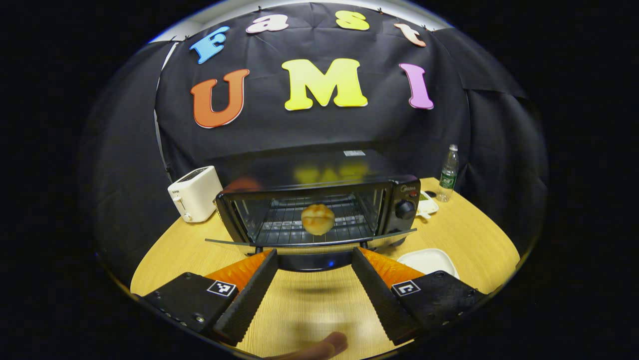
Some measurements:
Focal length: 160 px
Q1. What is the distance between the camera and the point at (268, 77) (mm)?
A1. 492

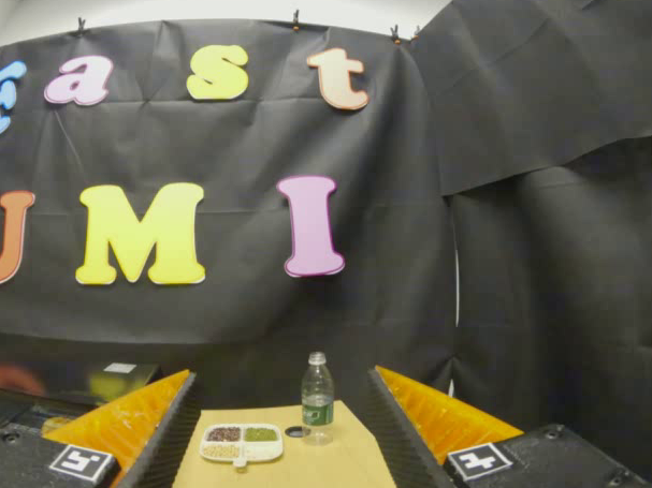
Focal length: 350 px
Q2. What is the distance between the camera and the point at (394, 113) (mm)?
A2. 1060

